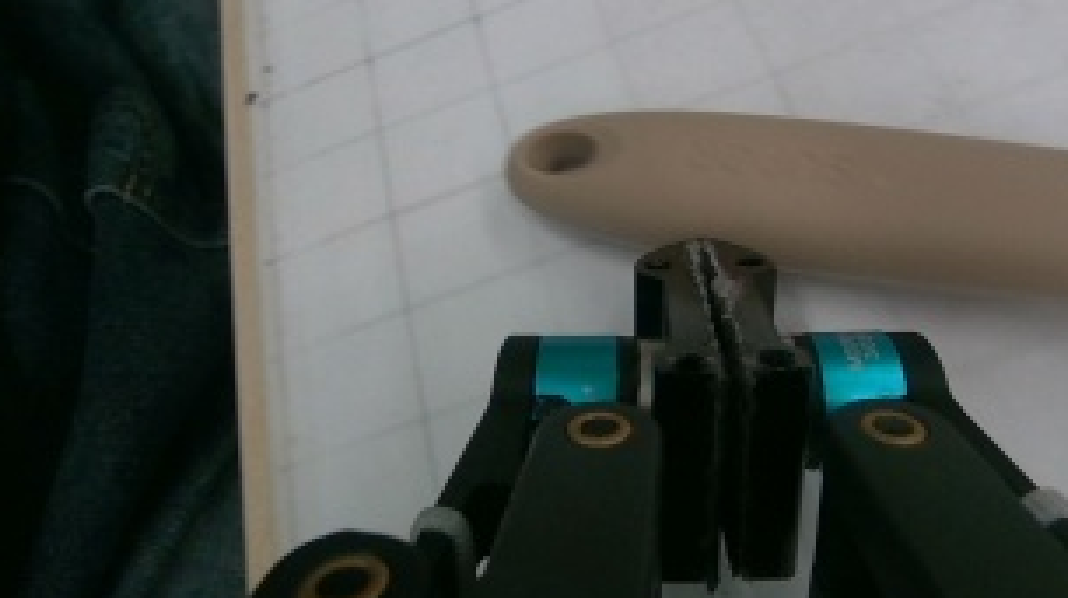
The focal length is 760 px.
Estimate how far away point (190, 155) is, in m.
0.258
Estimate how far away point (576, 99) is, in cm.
14.0
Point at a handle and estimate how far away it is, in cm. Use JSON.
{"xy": [922, 208], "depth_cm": 10.1}
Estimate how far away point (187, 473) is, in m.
0.209
